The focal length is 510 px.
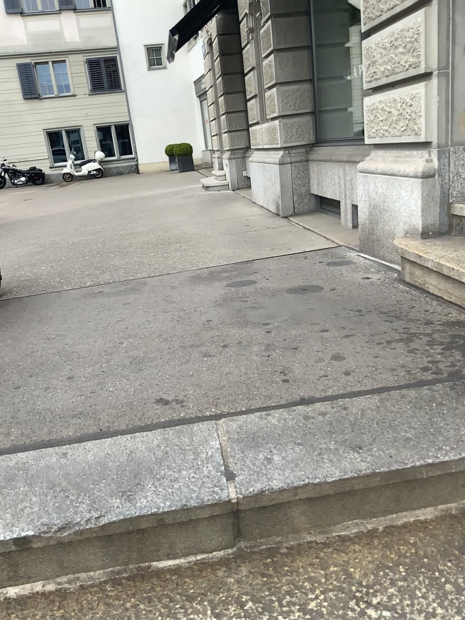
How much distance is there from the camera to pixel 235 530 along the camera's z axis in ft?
3.97

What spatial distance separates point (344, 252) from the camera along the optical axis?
369 centimetres

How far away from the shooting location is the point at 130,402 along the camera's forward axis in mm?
1632

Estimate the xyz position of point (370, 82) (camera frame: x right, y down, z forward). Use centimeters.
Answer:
(83, -132, 308)

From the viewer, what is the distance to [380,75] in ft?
9.57

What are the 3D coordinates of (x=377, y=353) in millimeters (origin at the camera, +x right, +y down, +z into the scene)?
(508, 175, 1785)

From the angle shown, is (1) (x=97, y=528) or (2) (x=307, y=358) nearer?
(1) (x=97, y=528)

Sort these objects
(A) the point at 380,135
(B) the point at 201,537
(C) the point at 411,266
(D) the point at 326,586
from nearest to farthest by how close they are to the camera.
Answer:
(D) the point at 326,586 → (B) the point at 201,537 → (C) the point at 411,266 → (A) the point at 380,135

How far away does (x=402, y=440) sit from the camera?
49.5 inches

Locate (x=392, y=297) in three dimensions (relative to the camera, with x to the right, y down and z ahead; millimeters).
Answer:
(754, -25, 2410)

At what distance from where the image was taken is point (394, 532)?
1.20m

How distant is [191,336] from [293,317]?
465mm

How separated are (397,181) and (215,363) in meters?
1.64

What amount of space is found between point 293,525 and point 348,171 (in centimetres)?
346

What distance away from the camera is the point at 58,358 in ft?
7.00

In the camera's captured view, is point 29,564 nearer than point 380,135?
Yes

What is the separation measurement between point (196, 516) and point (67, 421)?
0.58 m

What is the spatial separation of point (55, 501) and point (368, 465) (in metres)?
0.72

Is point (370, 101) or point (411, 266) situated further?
point (370, 101)

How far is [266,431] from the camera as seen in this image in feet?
4.48

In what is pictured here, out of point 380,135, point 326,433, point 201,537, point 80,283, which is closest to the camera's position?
point 201,537

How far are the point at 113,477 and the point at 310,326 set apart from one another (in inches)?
44.8

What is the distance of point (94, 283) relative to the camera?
12.2 feet
